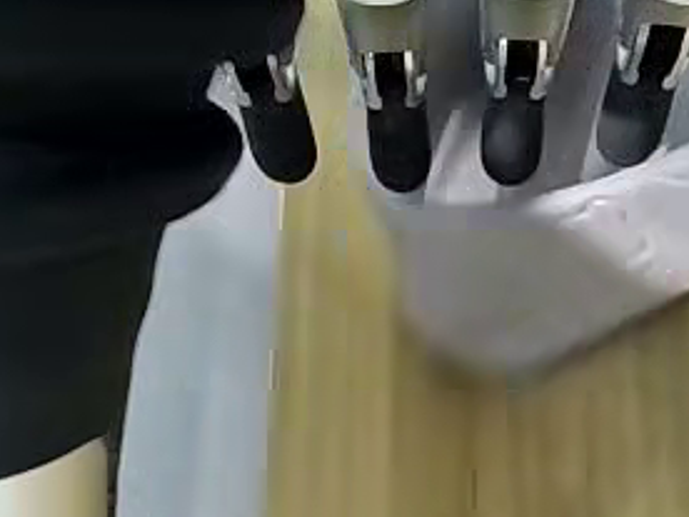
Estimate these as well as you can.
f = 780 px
Query: dist point x=655, y=53 to point x=61, y=88 (mm)?
Result: 104
Query: From the camera, how far is point x=153, y=86 (mm)?
Result: 59
Query: Point x=11, y=238 to point x=136, y=211, how far (mm)?
Result: 8
